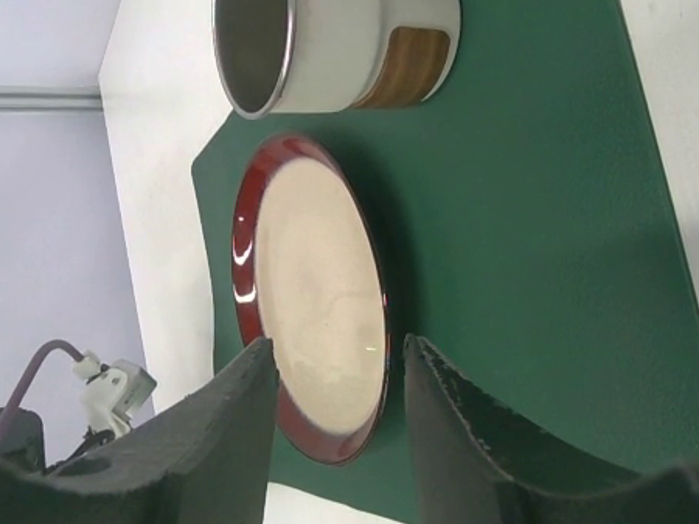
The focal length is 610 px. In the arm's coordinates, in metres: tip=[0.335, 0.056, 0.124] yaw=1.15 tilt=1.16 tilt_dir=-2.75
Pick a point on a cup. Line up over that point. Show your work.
Cup: at (336, 20)
Where the gripper would land: (624, 294)
Error right in the image ≈ -0.077 m
Error up in the image ≈ 0.094 m
Image right, in the arm's axes = (cos(yaw), sin(yaw)) = (cos(1.15), sin(1.15)) = (0.408, 0.913)
Image up, in the arm's axes = (-sin(yaw), cos(yaw)) = (-0.913, 0.408)
Move = error right × image right + error up × image up = -0.077 × (0.408, 0.913) + 0.094 × (-0.913, 0.408) = (-0.117, -0.032) m
New position = tip + move = (0.335, 0.056) + (-0.117, -0.032) = (0.218, 0.024) m
Distance to move = √((-0.117)² + (-0.032)²) = 0.121 m
Already lined up (within 0.02 m)? 0.121 ≥ 0.02, so no
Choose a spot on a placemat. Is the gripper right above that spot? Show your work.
Placemat: at (511, 192)
Where the gripper would land: (624, 294)
Error right in the image ≈ -0.053 m
Error up in the image ≈ 0.032 m
Image right, in the arm's axes = (cos(yaw), sin(yaw)) = (cos(1.15), sin(1.15)) = (0.408, 0.913)
Image up, in the arm's axes = (-sin(yaw), cos(yaw)) = (-0.913, 0.408)
Move = error right × image right + error up × image up = -0.053 × (0.408, 0.913) + 0.032 × (-0.913, 0.408) = (-0.051, -0.035) m
New position = tip + move = (0.335, 0.056) + (-0.051, -0.035) = (0.284, 0.021) m
Distance to move = √((-0.051)² + (-0.035)²) = 0.062 m
Lined up (within 0.02 m)? 0.062 ≥ 0.02, so no
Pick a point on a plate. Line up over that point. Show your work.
Plate: at (305, 268)
Where the gripper would land: (624, 294)
Error right in the image ≈ -0.214 m
Error up in the image ≈ -0.023 m, after correcting for the viewing angle (in raw pixels, the point is above the landing spot)
Image right, in the arm's axes = (cos(yaw), sin(yaw)) = (cos(1.15), sin(1.15)) = (0.408, 0.913)
Image up, in the arm's axes = (-sin(yaw), cos(yaw)) = (-0.913, 0.408)
Move = error right × image right + error up × image up = -0.214 × (0.408, 0.913) + (-0.023) × (-0.913, 0.408) = (-0.066, -0.205) m
New position = tip + move = (0.335, 0.056) + (-0.066, -0.205) = (0.269, -0.149) m
Distance to move = √((-0.066)² + (-0.205)²) = 0.215 m
Already lined up (within 0.02 m)? 0.215 ≥ 0.02, so no
